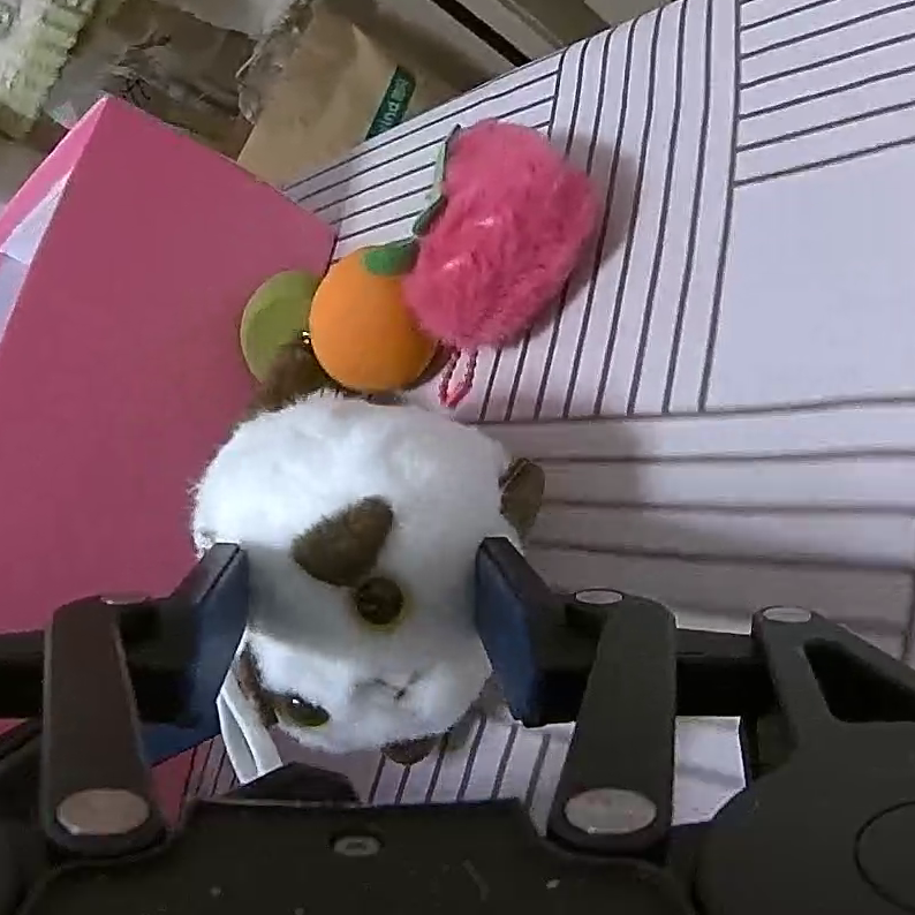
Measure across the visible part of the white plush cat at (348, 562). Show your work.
Real span ≈ 6.2 cm
Edges: (297, 737), (395, 403)
Apparent span = √((395 − 297)² + (737 − 403)²) = 348 px
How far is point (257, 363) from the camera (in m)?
0.285
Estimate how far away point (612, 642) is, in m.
0.084
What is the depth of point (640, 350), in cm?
19.4
